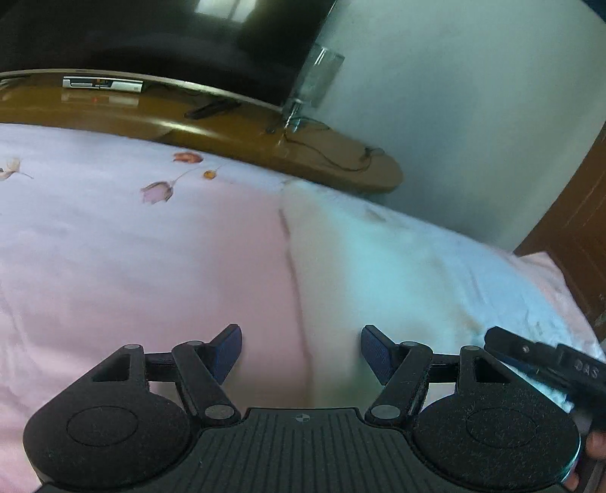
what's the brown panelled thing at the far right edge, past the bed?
a door
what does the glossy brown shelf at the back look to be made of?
polished or varnished wood
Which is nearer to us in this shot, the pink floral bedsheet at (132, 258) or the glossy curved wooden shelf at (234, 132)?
The pink floral bedsheet.
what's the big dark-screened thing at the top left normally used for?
watching shows or video
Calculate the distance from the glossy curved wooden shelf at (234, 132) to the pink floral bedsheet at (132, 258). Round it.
Roughly 0.54 m.
